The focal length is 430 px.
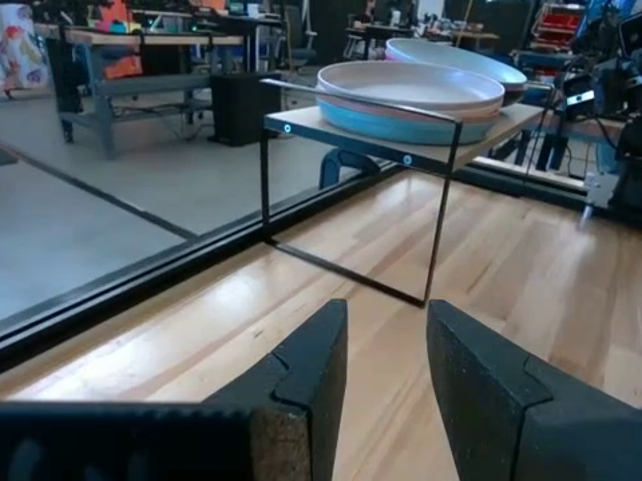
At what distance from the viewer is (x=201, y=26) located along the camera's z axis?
3391 mm

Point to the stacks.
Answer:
[411, 96]

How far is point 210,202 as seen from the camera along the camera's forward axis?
2701 millimetres

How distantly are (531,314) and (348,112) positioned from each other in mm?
259

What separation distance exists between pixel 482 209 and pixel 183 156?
10.223 feet

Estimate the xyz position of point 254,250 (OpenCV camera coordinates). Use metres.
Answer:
(-0.072, 0.011, 0.487)

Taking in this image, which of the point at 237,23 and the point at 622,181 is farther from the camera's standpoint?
the point at 237,23

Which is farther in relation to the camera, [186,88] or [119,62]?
[186,88]

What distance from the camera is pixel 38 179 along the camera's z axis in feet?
9.299

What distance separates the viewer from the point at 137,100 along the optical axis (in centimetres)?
383.4

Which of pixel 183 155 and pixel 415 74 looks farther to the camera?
pixel 183 155

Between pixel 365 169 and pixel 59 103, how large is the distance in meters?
3.508

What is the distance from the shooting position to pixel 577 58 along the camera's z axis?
1.754 ft

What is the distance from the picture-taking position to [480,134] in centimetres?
38.8

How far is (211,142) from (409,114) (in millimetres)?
3639

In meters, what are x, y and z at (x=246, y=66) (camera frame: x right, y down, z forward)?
(-0.606, -1.441, 3.636)

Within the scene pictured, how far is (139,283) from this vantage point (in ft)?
1.269

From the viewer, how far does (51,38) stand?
10.274ft
